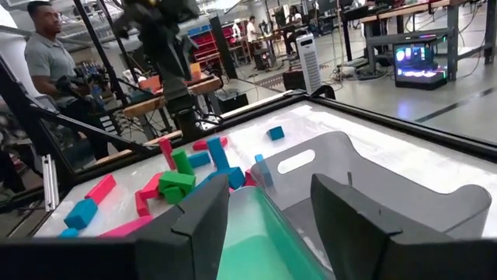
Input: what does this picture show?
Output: a robot gripper's view of a white work surface with red, green and blue blocks piled beside a green tray and a grey tray, in a busy workshop.
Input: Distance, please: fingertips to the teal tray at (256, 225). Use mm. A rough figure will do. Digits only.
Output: 227
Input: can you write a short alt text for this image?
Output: colourful blocks and two plastic trays on a white table, seen from between a gripper's dark fingers.
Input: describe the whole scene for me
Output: two dark gripper fingers reach in from the bottom over a white table with a black frame, where red, green and blue blocks are scattered next to a green tray and a grey one with a handle slot. a person in a grey shirt stands on the left near another dark robot arm. behind them is a workshop with benches, equipment and a computer case with glowing lights.
